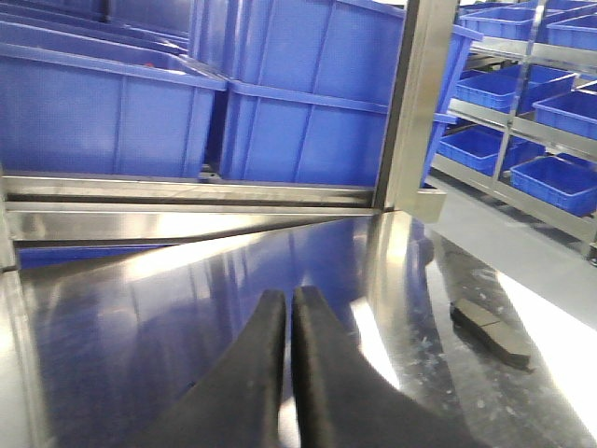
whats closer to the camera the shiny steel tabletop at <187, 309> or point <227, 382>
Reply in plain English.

That would be point <227, 382>.

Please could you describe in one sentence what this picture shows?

A shiny metal surface with a small dark block-like object on its right side, with blue plastic bins and metal shelving behind it.

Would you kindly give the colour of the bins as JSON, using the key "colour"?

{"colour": "blue"}

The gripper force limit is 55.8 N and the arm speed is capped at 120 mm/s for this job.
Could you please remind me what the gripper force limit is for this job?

55.8 N

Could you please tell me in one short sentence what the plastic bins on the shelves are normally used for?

They are normally used for storing and organising items.

